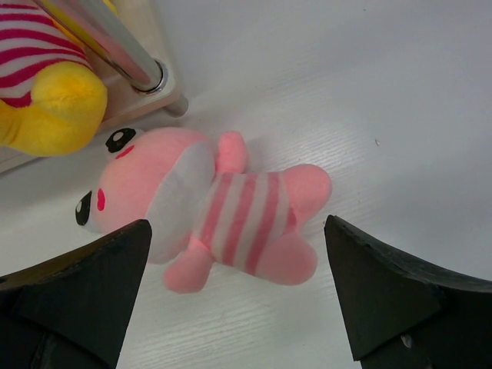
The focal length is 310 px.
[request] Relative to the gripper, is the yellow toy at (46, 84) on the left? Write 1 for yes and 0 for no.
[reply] 1
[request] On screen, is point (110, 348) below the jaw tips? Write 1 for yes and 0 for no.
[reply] 1.
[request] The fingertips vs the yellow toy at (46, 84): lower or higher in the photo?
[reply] In the photo, the fingertips appear lower than the yellow toy at (46, 84).
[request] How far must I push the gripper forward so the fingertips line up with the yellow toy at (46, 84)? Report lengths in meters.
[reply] 0.065 m from the fingertips.
